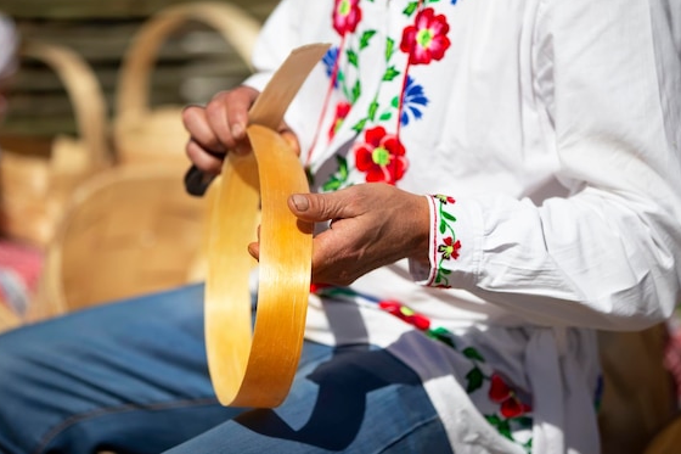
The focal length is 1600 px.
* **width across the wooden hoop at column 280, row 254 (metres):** 0.1
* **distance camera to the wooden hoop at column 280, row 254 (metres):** 1.4
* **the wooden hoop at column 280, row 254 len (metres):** 0.3
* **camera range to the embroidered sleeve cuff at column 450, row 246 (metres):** 1.4
